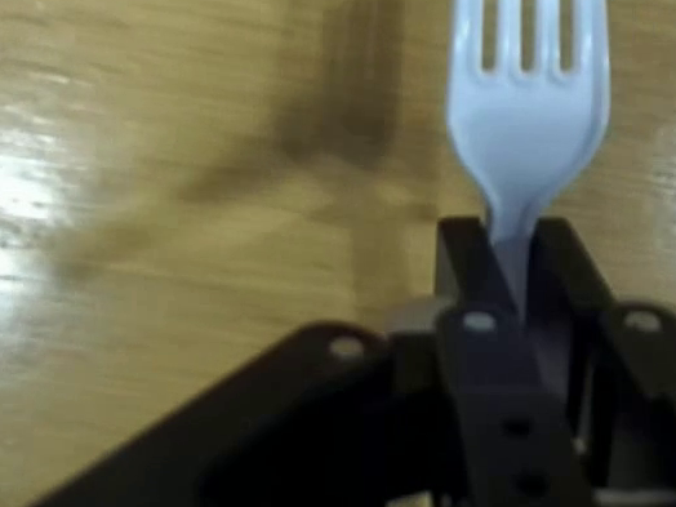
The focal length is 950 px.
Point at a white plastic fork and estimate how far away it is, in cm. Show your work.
Pixel: (530, 112)
Edges: (448, 73), (609, 73)
Apparent size = 609 − 448 = 161 px
Physical size ≈ 2.7 cm
Distance from the camera = focal length × physical size / apparent size = 950 × 2.7 / 161 = 15.9 cm
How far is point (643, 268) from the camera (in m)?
0.202
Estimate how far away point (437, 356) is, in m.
0.120
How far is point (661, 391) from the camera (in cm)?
10.7
